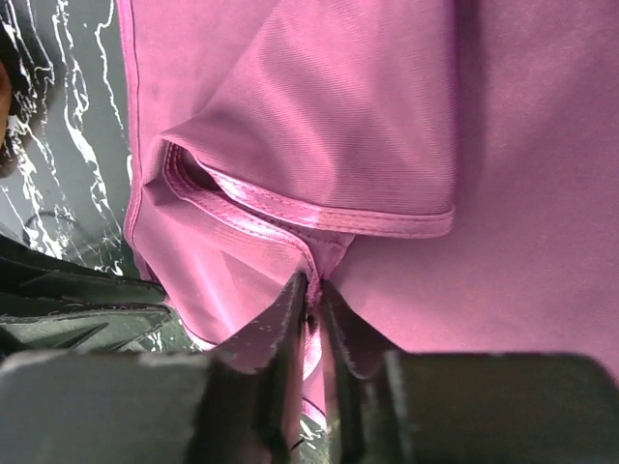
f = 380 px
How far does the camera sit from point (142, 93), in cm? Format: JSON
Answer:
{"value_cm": 17.6}
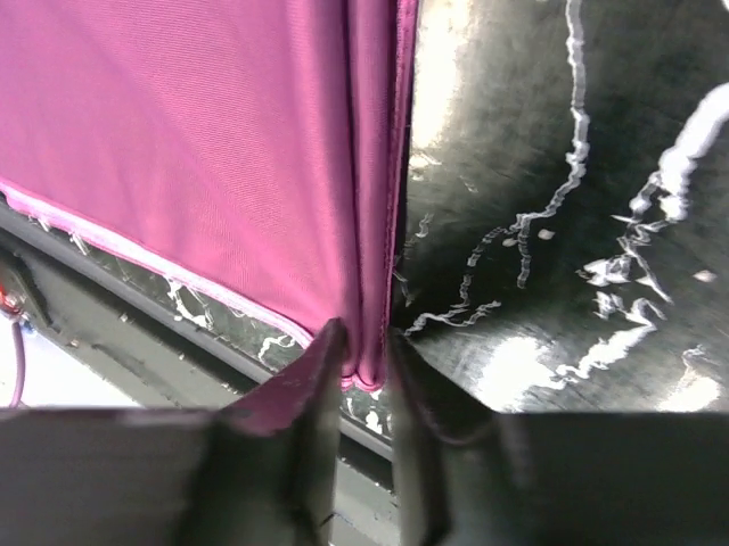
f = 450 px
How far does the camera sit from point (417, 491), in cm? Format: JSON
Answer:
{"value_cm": 6.3}
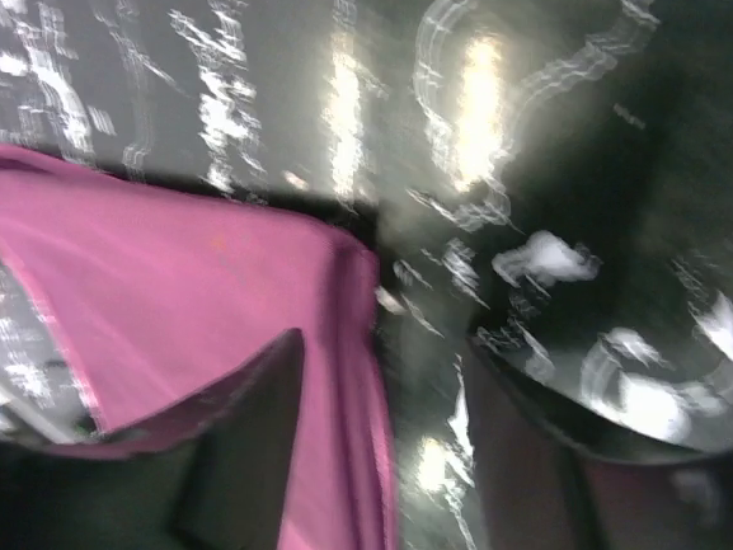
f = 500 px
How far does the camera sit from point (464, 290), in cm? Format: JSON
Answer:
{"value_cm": 14.3}
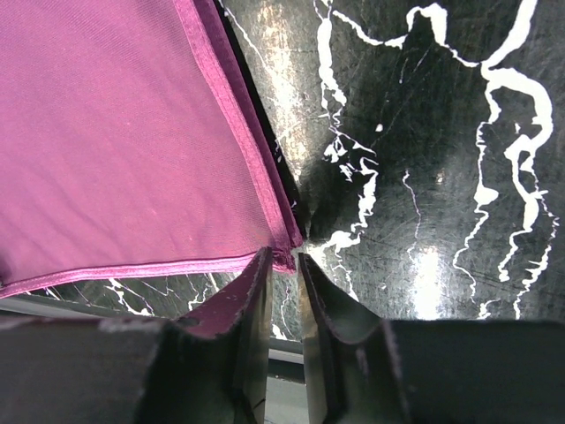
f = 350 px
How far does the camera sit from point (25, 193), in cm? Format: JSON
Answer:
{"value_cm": 19.3}
